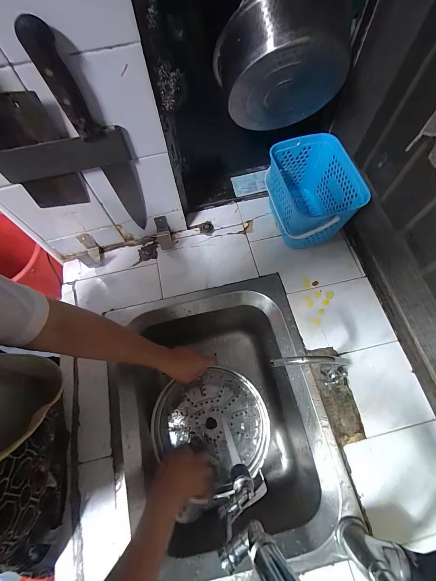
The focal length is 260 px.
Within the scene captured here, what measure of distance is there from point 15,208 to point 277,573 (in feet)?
2.015

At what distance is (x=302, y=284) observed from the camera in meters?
0.590

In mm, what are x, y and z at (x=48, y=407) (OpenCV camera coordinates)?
(-174, 120, 272)

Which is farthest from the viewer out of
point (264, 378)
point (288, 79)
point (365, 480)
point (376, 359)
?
point (264, 378)

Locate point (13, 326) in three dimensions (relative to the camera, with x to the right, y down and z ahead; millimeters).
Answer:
(-238, 42, 308)

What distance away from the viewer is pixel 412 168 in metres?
0.543

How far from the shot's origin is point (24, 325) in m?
0.320

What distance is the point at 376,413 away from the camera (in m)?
0.491

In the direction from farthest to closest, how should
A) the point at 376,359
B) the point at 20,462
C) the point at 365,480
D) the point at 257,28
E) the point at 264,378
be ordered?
1. the point at 264,378
2. the point at 376,359
3. the point at 365,480
4. the point at 257,28
5. the point at 20,462

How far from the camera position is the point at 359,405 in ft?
1.622

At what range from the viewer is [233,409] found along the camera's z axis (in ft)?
1.912

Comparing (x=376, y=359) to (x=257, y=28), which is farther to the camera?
(x=376, y=359)

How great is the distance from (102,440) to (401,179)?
0.814 meters

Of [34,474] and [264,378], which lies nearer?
[34,474]

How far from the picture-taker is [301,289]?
23.09 inches

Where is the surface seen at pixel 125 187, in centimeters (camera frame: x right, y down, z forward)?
(-17.4, -19.4, 49.6)

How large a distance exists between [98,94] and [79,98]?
0.033 meters

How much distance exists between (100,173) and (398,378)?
0.669 metres

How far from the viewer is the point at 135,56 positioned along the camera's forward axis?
32.3cm

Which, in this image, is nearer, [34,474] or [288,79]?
[34,474]

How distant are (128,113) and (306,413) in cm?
58.9

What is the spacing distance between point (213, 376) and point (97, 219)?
427 mm

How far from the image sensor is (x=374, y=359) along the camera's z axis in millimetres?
527
